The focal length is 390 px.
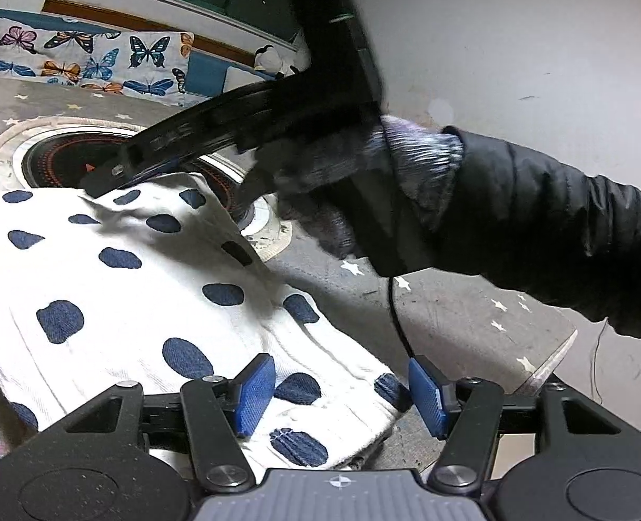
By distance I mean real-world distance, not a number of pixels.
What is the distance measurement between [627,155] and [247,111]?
1956 millimetres

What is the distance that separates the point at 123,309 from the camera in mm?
177

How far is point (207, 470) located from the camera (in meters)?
0.064

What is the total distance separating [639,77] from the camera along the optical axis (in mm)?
1288

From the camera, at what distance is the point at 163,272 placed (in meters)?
0.211

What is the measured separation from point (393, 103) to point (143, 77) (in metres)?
1.540

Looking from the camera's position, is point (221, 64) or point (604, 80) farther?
point (221, 64)

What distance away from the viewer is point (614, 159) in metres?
1.445

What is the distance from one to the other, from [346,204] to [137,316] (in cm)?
12.5

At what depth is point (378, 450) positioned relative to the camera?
0.590 ft

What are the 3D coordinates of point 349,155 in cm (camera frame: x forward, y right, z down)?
(19.5, 1.4, -5.3)

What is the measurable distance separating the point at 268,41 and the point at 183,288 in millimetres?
3216

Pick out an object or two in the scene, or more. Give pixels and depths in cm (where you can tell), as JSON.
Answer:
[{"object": "spotted cloth", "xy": [129, 299], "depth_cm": 18.4}, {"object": "trailing cable", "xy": [396, 321]}]

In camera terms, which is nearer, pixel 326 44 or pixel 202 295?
pixel 326 44

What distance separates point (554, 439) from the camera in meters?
0.063

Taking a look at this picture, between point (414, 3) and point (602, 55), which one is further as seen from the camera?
point (414, 3)

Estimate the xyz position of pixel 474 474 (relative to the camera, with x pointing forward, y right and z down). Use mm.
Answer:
(60, 27, 39)

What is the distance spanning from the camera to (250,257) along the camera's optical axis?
0.249m
